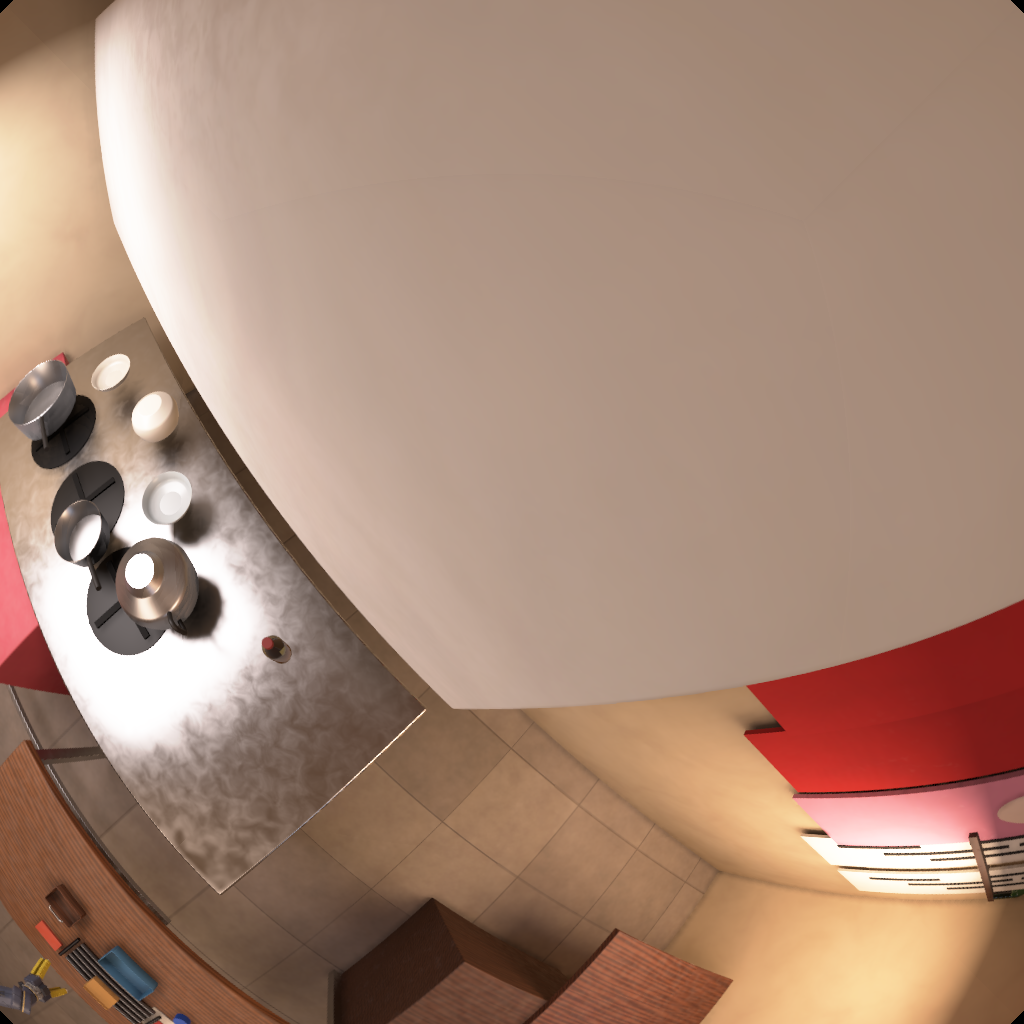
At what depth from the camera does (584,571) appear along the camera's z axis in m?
0.211

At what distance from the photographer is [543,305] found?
0.445 feet

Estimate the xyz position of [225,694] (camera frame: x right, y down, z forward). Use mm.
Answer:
(-887, 565, 1045)

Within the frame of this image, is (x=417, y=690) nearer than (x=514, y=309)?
No

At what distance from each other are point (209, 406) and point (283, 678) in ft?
2.733

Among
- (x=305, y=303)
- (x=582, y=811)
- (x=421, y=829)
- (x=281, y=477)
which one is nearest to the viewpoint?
(x=305, y=303)

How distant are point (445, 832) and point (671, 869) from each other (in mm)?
1531

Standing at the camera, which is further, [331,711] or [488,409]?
[331,711]

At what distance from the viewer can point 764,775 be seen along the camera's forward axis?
3.386 feet

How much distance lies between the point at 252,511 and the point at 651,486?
1.511 meters

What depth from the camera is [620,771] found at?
182.2cm

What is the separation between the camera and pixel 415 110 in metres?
0.108

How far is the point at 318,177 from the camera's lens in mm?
160

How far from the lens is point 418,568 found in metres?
0.376

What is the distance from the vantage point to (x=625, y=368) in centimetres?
13.1

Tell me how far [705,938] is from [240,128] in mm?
3539

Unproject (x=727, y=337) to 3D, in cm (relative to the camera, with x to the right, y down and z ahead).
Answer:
(5.9, -4.8, 10.2)

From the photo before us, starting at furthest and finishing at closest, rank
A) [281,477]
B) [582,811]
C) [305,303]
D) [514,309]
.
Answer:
1. [582,811]
2. [281,477]
3. [305,303]
4. [514,309]

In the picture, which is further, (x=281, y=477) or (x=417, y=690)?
(x=417, y=690)

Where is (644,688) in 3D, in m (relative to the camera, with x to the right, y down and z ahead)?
(0.081, 0.108, 0.240)

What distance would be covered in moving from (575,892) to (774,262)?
2810 millimetres

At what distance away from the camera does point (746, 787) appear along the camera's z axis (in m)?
1.145

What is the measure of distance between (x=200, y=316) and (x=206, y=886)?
2509 mm
